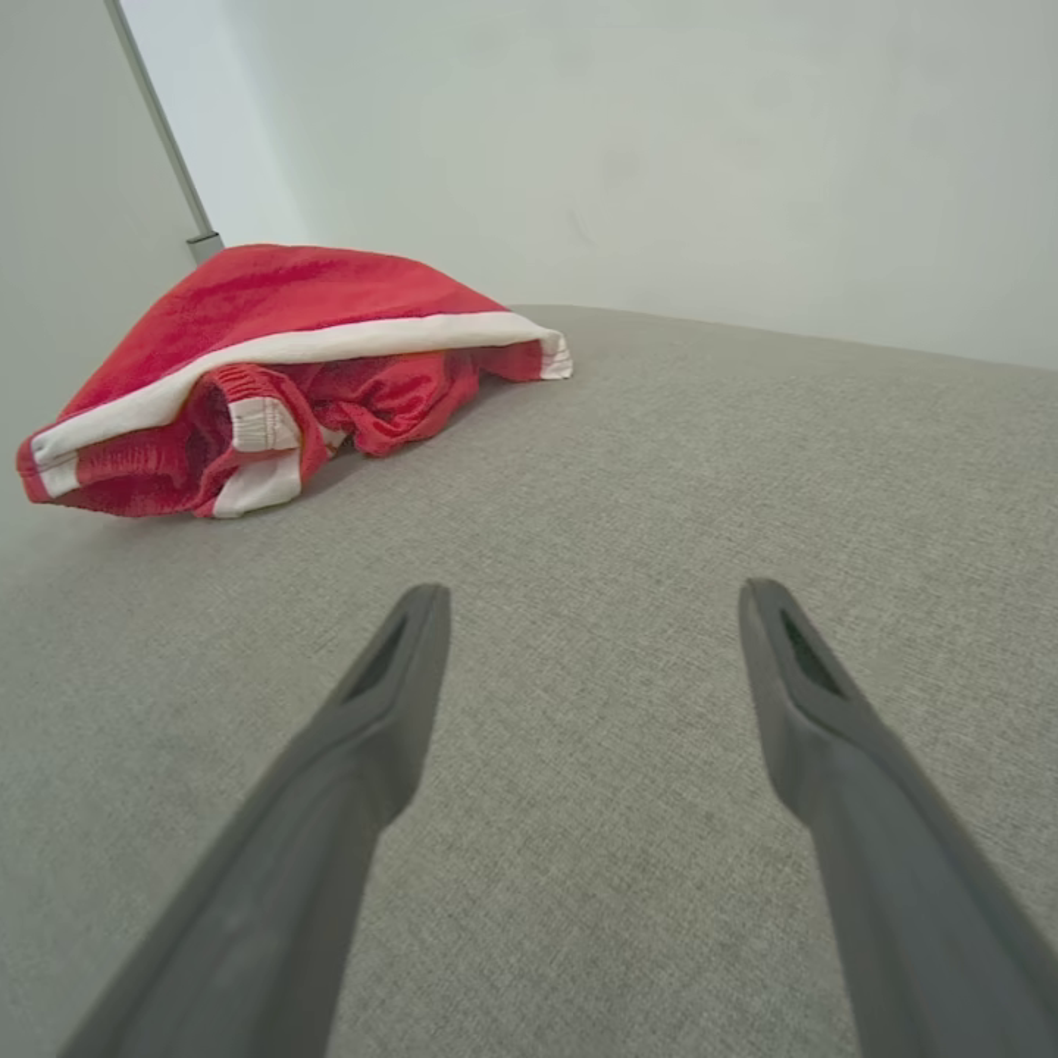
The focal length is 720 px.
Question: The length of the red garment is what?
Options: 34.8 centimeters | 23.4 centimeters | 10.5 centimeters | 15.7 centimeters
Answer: 23.4 centimeters

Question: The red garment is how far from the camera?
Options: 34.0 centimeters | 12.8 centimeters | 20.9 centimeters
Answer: 34.0 centimeters

